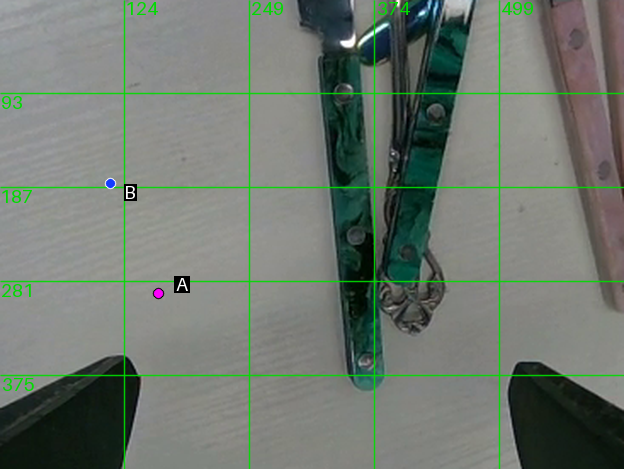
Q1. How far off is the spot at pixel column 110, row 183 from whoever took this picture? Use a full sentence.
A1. The camera is separated from the spot at pixel column 110, row 183 by 215 mm.

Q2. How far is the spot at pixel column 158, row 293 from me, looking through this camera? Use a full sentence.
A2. The camera sees the spot at pixel column 158, row 293 at a depth of 224 mm.

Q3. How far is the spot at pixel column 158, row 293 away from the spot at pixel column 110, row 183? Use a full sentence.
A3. A string stretched from the spot at pixel column 158, row 293 to the spot at pixel column 110, row 183 would measure 39 mm.

